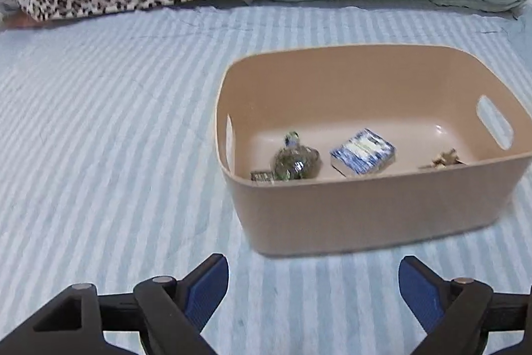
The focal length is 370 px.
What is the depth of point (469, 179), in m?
0.288
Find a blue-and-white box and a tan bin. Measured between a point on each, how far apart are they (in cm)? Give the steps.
Blue-and-white box: at (363, 159), depth ≈ 41.3 cm
Tan bin: at (379, 205), depth ≈ 29.2 cm
Difference across the image ≈ 4.1 cm
Depth difference = 41.3 - 29.2 = 12.1 cm
Total distance = sqrt(difference across the image^2 + depth difference^2) = sqrt(4.1^2 + 12.1^2) = 12.8 cm
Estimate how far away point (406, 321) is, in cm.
30.5
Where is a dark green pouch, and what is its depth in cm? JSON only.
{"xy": [294, 161], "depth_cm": 41.5}
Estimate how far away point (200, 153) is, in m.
0.433
